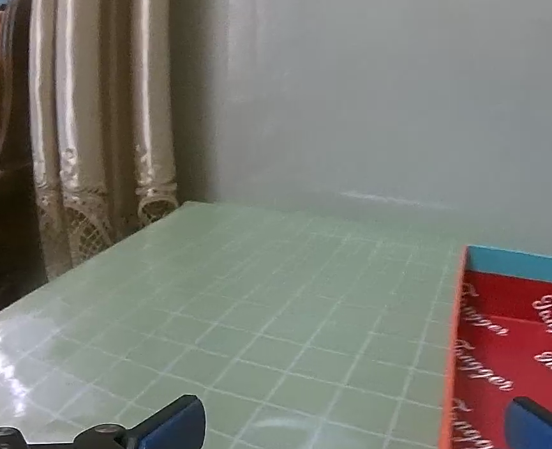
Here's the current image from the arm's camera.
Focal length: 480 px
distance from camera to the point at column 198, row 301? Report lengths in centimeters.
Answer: 39.0 cm.
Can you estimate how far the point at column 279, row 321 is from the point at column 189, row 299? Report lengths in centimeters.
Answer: 8.6 cm.
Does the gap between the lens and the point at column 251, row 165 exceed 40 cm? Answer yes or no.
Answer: Yes.
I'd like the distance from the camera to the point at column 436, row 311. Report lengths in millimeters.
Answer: 366 mm.
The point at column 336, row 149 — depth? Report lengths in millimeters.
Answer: 613 mm.
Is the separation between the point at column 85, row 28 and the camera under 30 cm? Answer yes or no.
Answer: No.
